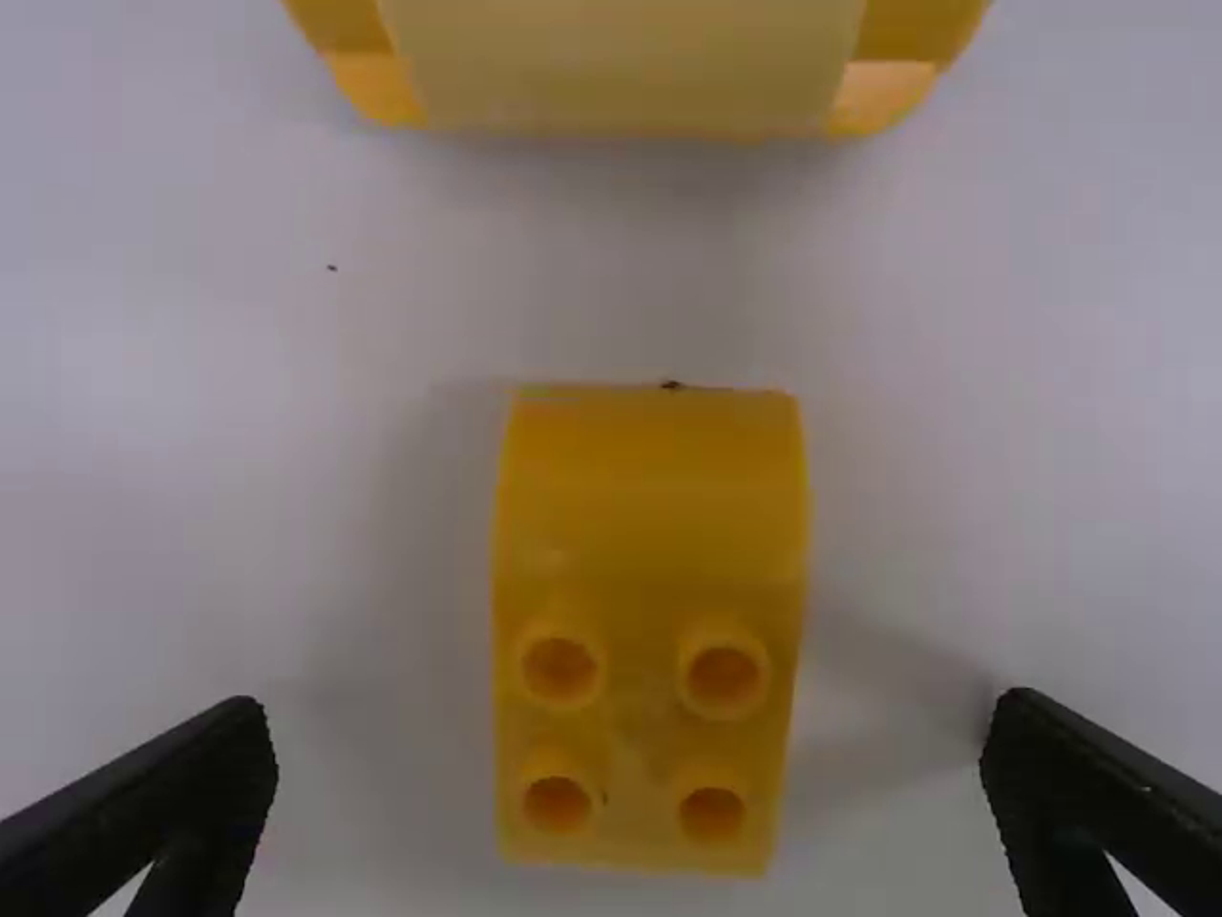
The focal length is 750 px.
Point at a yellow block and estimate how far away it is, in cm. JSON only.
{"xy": [652, 633], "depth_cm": 7.5}
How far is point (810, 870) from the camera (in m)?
0.111
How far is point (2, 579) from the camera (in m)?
0.103
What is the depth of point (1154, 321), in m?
0.085
